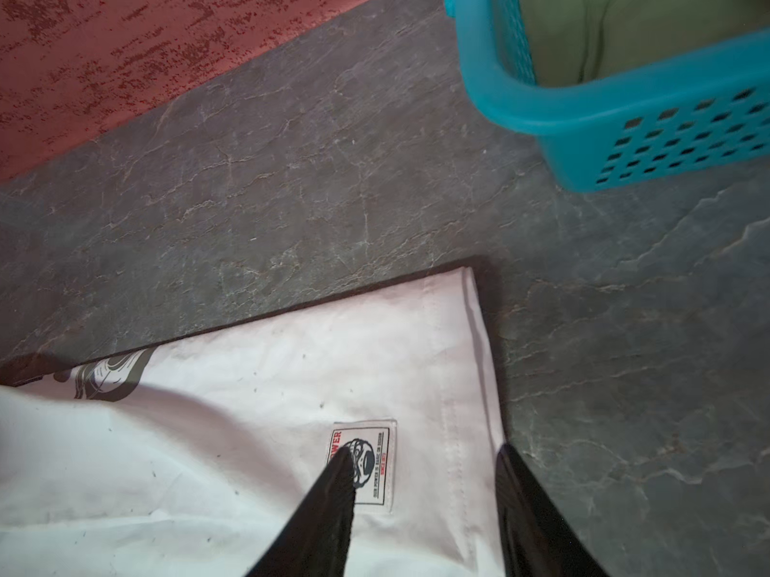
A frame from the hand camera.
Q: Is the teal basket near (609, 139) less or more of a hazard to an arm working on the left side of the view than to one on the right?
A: Less
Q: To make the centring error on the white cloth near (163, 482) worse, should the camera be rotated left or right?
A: Right
